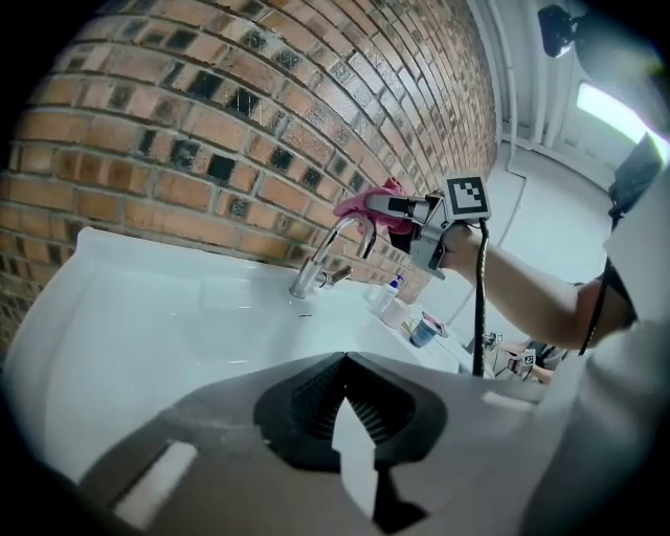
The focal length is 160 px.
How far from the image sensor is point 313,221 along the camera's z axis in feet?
1.29

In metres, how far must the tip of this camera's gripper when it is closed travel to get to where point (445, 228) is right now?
0.19

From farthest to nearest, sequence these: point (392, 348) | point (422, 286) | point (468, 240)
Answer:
point (422, 286) → point (392, 348) → point (468, 240)

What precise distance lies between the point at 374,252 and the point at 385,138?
39.8 centimetres

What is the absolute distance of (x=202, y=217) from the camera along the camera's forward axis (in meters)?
0.24

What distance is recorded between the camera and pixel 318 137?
27.8 cm

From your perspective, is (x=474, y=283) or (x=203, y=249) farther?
(x=203, y=249)

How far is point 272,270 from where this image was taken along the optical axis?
383 mm

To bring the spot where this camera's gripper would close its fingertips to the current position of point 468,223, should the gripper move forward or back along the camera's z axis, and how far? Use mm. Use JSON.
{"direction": "forward", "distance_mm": 70}

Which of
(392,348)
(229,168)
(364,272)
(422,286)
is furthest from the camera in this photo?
(422,286)

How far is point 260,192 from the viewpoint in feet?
0.93

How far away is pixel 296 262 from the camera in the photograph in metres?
0.43

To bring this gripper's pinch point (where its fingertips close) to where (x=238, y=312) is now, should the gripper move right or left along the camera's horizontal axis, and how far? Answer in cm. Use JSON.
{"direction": "left", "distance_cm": 21.5}

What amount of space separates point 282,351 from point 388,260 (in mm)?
580

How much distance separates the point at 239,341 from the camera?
10.96 inches

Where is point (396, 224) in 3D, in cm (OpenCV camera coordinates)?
(10.0, -8.0, 25.9)

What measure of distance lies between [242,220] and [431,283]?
151.9 centimetres

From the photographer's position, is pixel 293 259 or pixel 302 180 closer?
pixel 302 180

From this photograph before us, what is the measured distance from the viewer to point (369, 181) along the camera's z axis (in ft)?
1.36

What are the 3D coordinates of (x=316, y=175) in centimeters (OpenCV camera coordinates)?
(-5.0, -22.0, 32.9)

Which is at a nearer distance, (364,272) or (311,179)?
(311,179)

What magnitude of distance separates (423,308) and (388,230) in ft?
4.25

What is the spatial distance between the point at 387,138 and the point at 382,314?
1.919 ft

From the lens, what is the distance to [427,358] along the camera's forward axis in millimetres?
488

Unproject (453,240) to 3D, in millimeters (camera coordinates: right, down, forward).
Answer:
(165, -44, 194)

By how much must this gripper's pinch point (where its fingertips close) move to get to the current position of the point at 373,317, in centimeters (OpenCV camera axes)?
(12.3, 12.5, 46.6)

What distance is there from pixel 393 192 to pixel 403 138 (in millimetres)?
332
